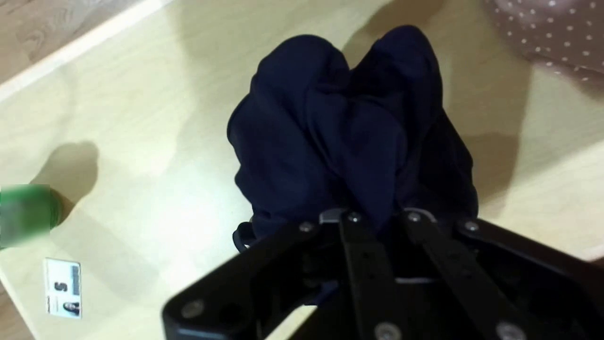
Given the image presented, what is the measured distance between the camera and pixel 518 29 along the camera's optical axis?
1.120 ft

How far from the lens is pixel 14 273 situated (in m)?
0.515

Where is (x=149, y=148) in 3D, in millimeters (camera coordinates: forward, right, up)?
(455, -204, 30)

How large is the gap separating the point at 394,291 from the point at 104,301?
0.547 m

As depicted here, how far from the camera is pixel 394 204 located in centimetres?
13.7

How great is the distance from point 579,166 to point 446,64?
0.187 metres

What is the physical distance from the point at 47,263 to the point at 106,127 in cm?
22.8

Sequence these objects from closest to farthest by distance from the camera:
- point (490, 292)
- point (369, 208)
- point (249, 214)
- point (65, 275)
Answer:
point (490, 292), point (369, 208), point (249, 214), point (65, 275)

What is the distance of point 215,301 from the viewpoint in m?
0.086

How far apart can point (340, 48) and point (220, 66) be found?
148mm

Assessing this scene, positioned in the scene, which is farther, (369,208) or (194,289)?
(369,208)

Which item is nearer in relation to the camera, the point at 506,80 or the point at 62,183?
the point at 506,80

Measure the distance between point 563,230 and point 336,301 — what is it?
1.404 ft

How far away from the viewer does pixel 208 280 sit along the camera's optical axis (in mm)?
94

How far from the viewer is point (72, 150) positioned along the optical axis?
0.469m

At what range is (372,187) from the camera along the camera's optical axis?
0.447 ft

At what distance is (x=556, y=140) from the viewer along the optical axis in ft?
1.264

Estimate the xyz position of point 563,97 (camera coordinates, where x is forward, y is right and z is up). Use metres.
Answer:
(0.376, 0.280, 0.081)

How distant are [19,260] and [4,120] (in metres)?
0.205

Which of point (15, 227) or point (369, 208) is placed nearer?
point (369, 208)

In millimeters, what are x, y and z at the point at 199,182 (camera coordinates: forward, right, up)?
(454, -138, -14)

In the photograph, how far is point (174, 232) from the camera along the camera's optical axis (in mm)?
470

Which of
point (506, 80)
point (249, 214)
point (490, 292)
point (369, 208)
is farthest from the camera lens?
point (249, 214)
